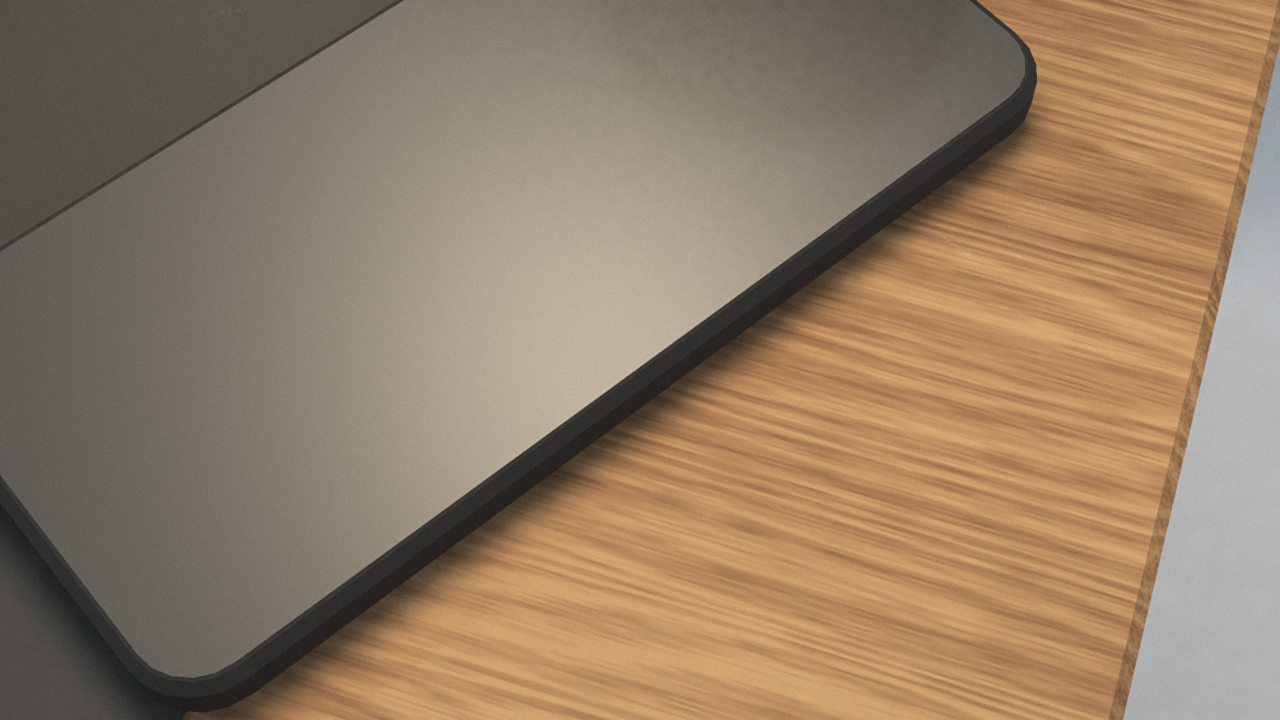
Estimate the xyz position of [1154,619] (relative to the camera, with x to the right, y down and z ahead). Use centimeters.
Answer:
(23.8, 12.0, 93.8)

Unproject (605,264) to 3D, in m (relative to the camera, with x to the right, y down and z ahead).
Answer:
(-0.005, -0.013, 0.281)

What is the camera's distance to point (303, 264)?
281 millimetres

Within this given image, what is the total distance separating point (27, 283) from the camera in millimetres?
280

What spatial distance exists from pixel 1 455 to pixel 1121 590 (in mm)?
148

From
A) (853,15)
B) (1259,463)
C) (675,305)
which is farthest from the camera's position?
(1259,463)

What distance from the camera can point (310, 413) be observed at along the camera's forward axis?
26.9 centimetres

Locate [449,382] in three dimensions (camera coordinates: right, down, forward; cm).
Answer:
(-2.6, 0.3, 27.2)

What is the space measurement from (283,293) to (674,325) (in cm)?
5.4

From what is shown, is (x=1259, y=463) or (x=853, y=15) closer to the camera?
(x=853, y=15)

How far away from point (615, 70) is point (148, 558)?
0.099m

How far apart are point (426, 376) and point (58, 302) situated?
0.053m

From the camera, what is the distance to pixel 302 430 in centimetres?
26.8

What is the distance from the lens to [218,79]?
308 millimetres

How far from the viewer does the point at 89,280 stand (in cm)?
28.0

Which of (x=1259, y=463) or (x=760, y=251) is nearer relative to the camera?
(x=760, y=251)

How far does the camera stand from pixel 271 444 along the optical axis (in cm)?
26.7

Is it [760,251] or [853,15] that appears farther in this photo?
[853,15]

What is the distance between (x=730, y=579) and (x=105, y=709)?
82mm

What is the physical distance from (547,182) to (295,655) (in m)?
0.076

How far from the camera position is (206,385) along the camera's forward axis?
0.272 meters

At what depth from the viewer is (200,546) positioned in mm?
260

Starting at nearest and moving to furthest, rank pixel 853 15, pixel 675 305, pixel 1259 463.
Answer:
pixel 675 305 → pixel 853 15 → pixel 1259 463
